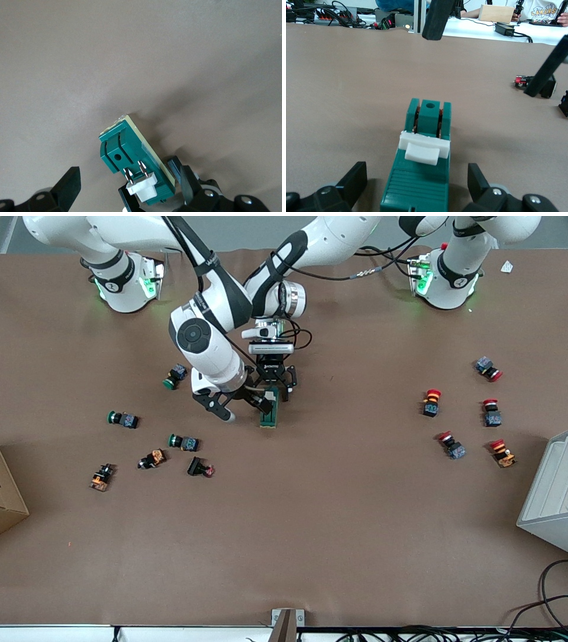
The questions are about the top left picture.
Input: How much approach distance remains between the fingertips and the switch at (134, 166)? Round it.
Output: 4 cm
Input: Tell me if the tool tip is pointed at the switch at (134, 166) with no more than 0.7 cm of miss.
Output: nope
